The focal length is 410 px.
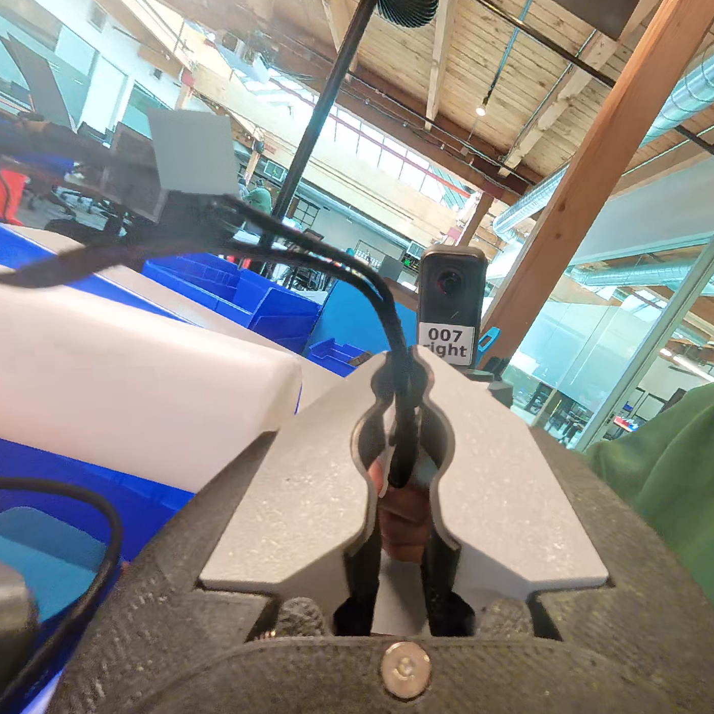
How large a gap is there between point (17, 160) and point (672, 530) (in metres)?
0.380

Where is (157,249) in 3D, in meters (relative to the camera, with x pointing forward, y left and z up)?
(0.097, 0.042, 0.022)

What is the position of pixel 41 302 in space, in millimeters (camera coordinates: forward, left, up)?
(182, 123, 18)

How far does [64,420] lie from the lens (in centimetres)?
17.2

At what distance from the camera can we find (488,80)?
4542 mm

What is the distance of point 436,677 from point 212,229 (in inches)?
3.57

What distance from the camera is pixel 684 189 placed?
329.1cm

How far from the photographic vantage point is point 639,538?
0.203 feet

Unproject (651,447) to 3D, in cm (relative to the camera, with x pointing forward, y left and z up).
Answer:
(34.2, -27.5, -8.7)

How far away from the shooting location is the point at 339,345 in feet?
3.114

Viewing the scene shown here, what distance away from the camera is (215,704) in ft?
0.150

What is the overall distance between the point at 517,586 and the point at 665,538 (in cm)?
29.9

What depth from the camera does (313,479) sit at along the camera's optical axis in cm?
8.1

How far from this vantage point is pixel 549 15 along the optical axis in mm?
3310

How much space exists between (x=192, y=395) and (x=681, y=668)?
162mm

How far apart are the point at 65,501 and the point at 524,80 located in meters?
5.193

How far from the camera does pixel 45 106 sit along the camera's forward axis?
2465 mm
